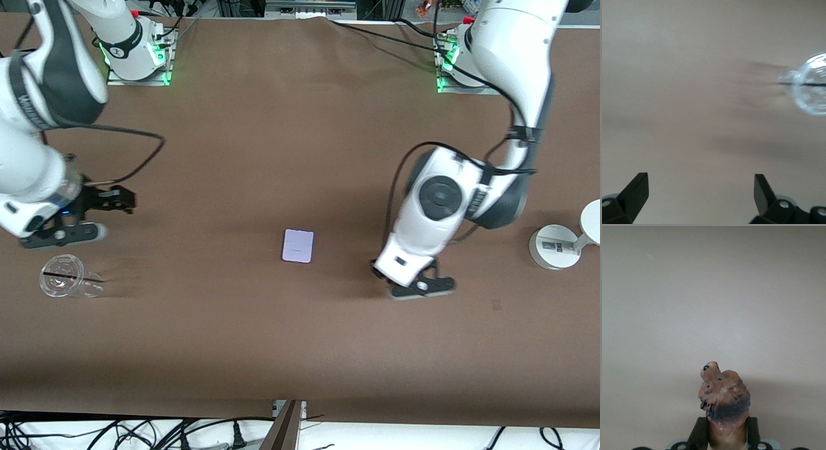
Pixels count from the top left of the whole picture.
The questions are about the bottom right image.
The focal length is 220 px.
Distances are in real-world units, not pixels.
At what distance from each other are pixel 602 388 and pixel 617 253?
188mm

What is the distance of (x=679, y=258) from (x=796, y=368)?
0.221 m

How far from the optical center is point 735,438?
14.9 cm

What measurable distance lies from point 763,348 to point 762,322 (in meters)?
0.035

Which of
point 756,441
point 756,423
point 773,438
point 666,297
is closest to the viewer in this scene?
point 756,441

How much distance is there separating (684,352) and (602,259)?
6.83 inches

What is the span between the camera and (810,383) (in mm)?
278

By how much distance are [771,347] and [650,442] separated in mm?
210

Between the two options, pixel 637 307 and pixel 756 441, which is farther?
pixel 637 307

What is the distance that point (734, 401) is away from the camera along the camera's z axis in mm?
135

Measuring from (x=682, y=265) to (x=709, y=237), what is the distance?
2.10 inches

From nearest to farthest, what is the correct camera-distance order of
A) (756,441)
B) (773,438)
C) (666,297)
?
(756,441), (773,438), (666,297)

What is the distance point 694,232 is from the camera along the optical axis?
0.312 m

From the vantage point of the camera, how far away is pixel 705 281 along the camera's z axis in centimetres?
30.5

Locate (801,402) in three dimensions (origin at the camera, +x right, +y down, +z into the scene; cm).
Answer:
(11.9, 8.8, 27.7)

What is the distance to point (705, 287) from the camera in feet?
1.000

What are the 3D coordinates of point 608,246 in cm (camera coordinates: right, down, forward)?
(-14.6, -12.6, 32.6)

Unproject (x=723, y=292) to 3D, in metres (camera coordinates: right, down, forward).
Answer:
(0.014, -0.062, 0.301)

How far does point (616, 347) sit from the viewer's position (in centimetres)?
31.4

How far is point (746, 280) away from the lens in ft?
0.979

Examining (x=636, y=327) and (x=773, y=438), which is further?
(x=636, y=327)

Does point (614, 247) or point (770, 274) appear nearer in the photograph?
point (770, 274)

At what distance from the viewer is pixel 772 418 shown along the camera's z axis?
28.0cm
